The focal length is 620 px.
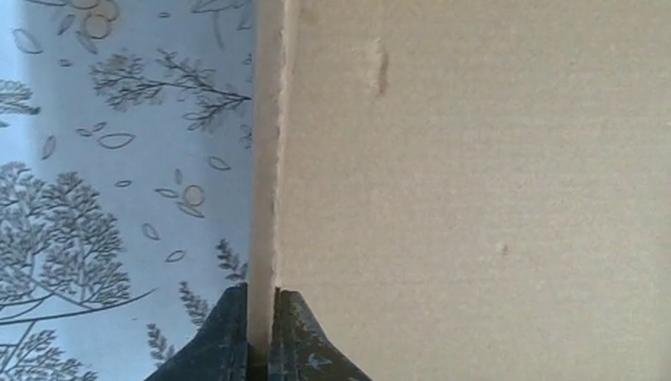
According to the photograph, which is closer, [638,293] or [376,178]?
[376,178]

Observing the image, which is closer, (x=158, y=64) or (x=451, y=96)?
(x=451, y=96)

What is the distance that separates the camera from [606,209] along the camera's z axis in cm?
19.5

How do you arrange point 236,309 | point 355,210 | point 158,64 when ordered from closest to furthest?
point 236,309
point 355,210
point 158,64

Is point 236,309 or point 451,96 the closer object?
point 236,309

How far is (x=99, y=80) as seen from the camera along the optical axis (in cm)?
19.2

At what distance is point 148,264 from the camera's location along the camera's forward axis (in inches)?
7.97

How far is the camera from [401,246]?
0.583ft

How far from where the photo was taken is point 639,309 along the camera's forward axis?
205 mm

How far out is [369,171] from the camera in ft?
0.561

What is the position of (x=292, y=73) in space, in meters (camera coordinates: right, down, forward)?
(-0.011, -0.029, 0.158)

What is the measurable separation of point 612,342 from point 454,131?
3.52 inches

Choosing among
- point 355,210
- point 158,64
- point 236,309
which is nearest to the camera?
point 236,309

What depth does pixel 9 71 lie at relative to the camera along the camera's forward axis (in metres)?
0.178

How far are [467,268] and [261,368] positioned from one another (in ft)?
0.329

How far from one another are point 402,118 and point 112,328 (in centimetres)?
11.5

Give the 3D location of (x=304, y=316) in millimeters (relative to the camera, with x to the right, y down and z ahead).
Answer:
(-6, 24, 119)

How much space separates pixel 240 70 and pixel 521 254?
11.1 cm

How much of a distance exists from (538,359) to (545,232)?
41mm

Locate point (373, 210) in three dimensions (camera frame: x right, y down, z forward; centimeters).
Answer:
(1.0, 0.6, 17.3)

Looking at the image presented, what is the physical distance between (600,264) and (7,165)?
0.601 ft

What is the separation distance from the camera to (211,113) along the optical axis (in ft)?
0.698

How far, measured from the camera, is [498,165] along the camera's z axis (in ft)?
0.599
